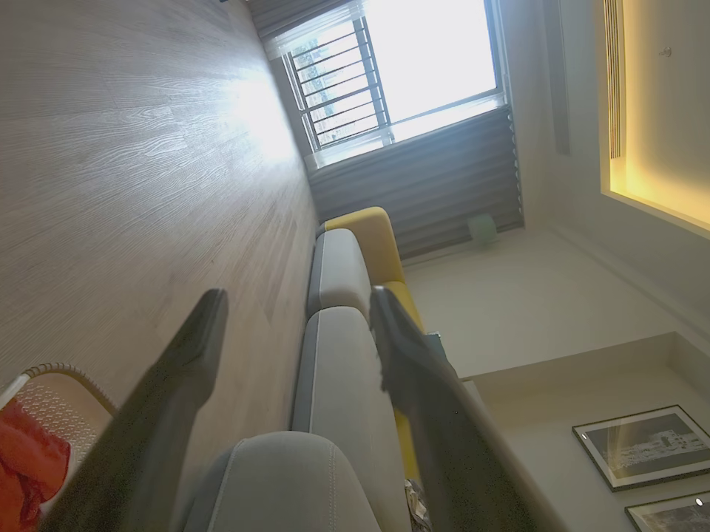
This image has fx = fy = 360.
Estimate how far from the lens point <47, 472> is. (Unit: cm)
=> 37.7 centimetres from the camera.
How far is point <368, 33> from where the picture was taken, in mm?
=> It's roughly 3070 millimetres from the lens.
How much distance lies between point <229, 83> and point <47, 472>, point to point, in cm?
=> Roughly 183.8 centimetres.
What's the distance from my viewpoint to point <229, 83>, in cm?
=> The camera is 175.5 centimetres from point <229, 83>.
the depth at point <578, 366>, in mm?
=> Roughly 2292 millimetres.
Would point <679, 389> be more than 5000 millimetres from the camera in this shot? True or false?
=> False.
